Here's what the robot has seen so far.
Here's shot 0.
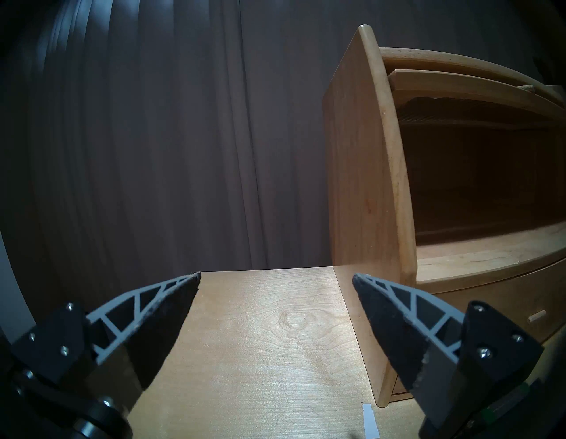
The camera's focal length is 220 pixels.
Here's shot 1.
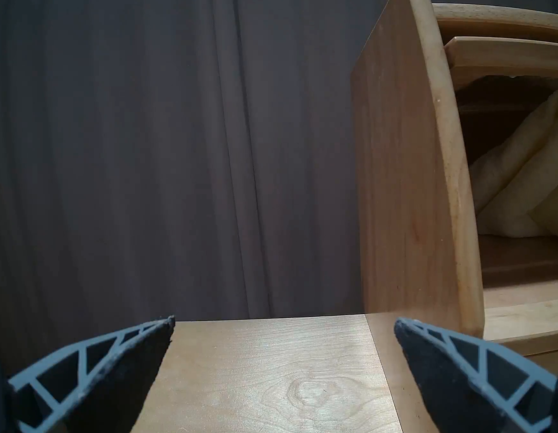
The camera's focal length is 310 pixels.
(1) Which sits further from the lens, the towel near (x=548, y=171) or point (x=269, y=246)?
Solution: point (x=269, y=246)
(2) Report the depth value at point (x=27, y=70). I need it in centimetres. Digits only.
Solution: 106.4
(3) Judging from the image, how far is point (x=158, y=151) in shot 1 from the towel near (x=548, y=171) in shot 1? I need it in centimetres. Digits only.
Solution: 104.7
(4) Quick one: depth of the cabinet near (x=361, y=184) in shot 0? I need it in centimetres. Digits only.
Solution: 23.6
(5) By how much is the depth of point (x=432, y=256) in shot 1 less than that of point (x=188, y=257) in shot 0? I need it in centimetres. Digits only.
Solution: 92.6
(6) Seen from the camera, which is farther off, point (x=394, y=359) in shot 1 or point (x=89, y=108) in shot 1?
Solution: point (x=89, y=108) in shot 1
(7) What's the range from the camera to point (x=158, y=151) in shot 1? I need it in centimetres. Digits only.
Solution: 105.0
